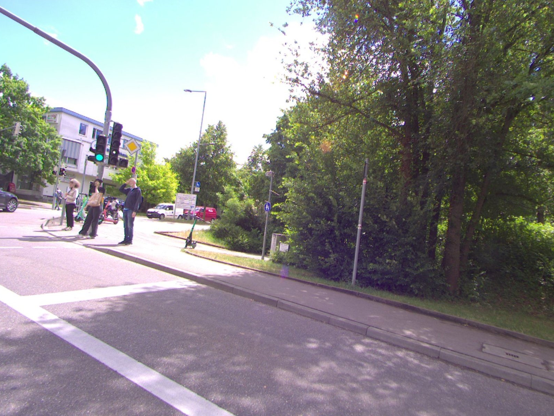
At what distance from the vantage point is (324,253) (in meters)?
9.12

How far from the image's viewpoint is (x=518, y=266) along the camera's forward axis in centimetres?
1045

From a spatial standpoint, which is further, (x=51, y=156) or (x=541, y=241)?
(x=51, y=156)

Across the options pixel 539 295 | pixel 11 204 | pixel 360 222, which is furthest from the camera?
pixel 11 204

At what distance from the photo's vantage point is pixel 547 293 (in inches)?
373

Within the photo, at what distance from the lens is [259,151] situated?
123 ft

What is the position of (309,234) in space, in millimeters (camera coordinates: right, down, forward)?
(844, 661, 8854)

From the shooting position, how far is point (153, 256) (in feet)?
28.8

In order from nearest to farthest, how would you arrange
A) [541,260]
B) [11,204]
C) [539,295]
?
1. [539,295]
2. [541,260]
3. [11,204]

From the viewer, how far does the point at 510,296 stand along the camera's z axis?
31.0 feet

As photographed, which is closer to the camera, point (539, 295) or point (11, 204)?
point (539, 295)

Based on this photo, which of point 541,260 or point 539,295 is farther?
point 541,260

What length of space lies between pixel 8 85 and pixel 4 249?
3351 cm

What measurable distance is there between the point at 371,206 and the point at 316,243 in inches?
66.6

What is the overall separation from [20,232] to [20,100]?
29.1 m

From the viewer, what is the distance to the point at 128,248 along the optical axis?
9.78 meters

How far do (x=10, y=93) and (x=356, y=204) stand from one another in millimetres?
34771

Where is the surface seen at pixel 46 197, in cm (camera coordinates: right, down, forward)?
(-2663, -110, 4088)

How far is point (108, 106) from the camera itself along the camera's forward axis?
11.4 m

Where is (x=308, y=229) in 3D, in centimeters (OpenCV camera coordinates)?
(88, 57, 945)

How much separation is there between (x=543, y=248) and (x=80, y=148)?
1784 inches

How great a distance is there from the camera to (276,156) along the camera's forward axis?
25181 mm

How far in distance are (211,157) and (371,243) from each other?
868 inches
